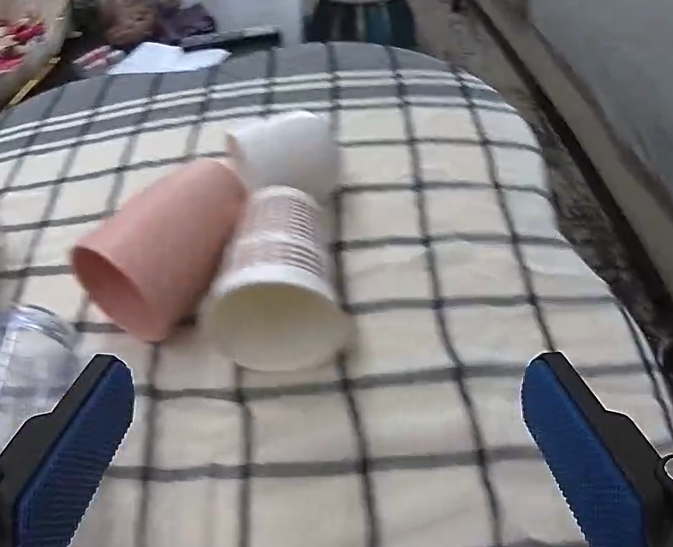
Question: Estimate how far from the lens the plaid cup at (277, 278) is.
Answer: The plaid cup at (277, 278) sits about 0.24 metres away.

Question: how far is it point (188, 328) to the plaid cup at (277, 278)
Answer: Around 0.10 metres.

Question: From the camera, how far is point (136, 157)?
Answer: The camera is 0.42 metres from point (136, 157).

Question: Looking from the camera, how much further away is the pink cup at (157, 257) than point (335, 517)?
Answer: About 0.04 metres.

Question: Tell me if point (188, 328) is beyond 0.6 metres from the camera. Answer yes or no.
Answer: No.

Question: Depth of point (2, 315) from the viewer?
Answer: 0.24 metres, roughly.

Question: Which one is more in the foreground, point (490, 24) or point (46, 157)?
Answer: Point (46, 157) is closer.

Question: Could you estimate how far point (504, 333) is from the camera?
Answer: About 0.29 metres.

